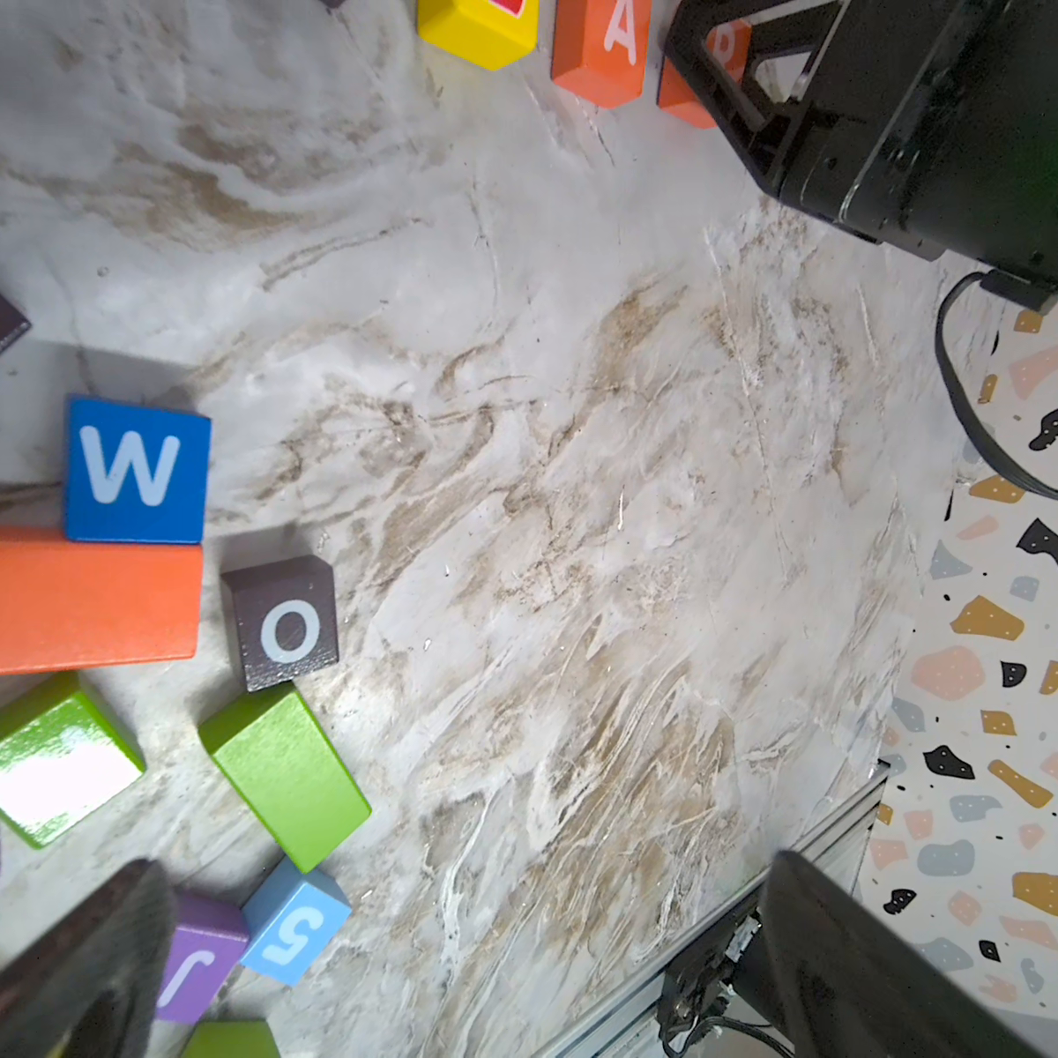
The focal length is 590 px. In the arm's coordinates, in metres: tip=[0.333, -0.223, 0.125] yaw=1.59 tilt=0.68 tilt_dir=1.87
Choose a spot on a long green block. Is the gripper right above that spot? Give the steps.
Long green block: at (269, 747)
Spot straight below the gripper: (259, 659)
Gap right in the picture ~ 0.000 m
Gap up in the picture ~ -0.027 m
Picture right, in the arm's axes = (cos(yaw), sin(yaw)) = (cos(1.59), sin(1.59)) = (-0.019, 1.000)
Picture up, in the arm's axes = (-sin(yaw), cos(yaw)) = (-1.000, -0.019)
Move = gap right * picture right + gap up * picture up = 0.000 * (-0.019, 1.000) + (-0.027) * (-1.000, -0.019) = (0.027, 0.001) m
Goal = tip + move = (0.333, -0.223) + (0.027, 0.001) = (0.360, -0.222) m
Length of the move = sqrt(0.027**2 + 0.001**2) = 0.027 m
Lined up (within 0.02 m)? 0.027 >= 0.02, so no
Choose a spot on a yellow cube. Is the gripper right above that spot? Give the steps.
Yellow cube: at (474, 38)
Spot straight below the gripper: (259, 659)
Gap right in the picture ~ 0.075 m
Gap up in the picture ~ 0.155 m
Picture right, in the arm's axes = (cos(yaw), sin(yaw)) = (cos(1.59), sin(1.59)) = (-0.019, 1.000)
Picture up, in the arm's axes = (-sin(yaw), cos(yaw)) = (-1.000, -0.019)
Move = gap right * picture right + gap up * picture up = 0.075 * (-0.019, 1.000) + 0.155 * (-1.000, -0.019) = (-0.156, 0.072) m
Goal = tip + move = (0.333, -0.223) + (-0.156, 0.072) = (0.177, -0.151) m
Length of the move = sqrt((-0.156)**2 + 0.072**2) = 0.172 m
Lined up (within 0.02 m)? 0.172 >= 0.02, so no
